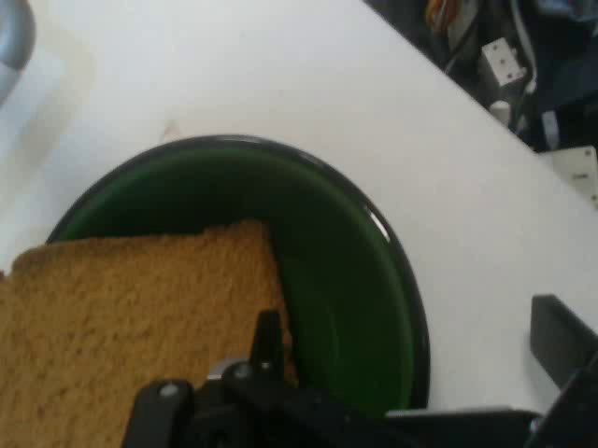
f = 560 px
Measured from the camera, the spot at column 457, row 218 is 9.1 inches away.
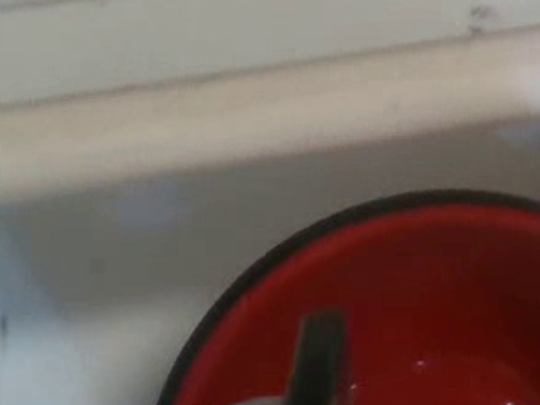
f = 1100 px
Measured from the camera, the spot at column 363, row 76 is 9.1 inches away.
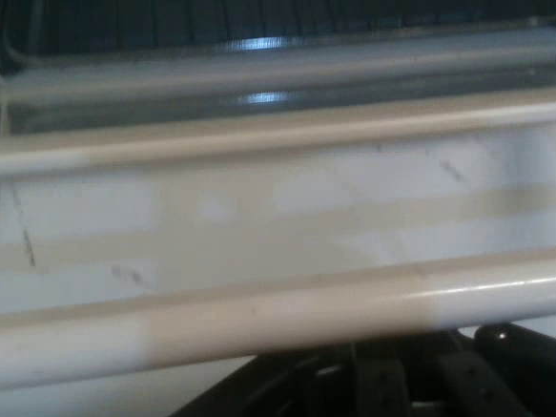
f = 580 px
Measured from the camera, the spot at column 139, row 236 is 14.0 inches away.
